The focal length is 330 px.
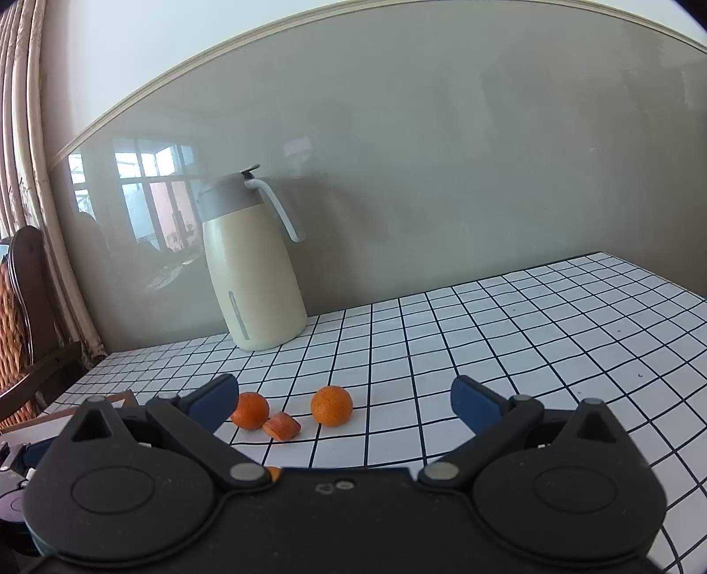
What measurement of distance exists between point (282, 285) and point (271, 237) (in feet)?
0.244

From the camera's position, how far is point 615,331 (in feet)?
0.916

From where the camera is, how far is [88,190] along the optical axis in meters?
0.582

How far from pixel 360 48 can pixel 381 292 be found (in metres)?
0.452

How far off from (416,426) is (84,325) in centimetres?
83.8

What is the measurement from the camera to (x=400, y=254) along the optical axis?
56.8 centimetres

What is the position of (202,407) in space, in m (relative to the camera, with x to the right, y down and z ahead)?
(-0.048, 0.036, 0.099)

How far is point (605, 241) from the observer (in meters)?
0.512

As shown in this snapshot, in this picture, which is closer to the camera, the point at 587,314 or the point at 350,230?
the point at 587,314

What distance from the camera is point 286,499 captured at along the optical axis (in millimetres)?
50

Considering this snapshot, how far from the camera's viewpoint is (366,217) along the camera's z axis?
555 millimetres

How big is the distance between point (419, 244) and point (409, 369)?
0.905 ft

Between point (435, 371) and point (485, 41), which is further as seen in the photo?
point (485, 41)

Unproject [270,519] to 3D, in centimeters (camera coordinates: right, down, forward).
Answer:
(-1.2, 3.6, 4.4)

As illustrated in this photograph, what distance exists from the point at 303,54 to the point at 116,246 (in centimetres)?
57.4

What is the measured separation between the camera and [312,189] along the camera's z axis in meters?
0.548

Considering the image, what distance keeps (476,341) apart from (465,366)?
0.172 ft

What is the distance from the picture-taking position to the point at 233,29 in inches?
18.11

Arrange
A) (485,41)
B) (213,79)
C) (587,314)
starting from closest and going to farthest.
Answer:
(587,314), (485,41), (213,79)

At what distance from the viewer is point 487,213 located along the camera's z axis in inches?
20.84

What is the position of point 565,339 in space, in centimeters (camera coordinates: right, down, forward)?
(24.3, 4.4, 30.6)

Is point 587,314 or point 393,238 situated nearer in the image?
point 587,314

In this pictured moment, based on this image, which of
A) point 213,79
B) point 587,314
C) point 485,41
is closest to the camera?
point 587,314
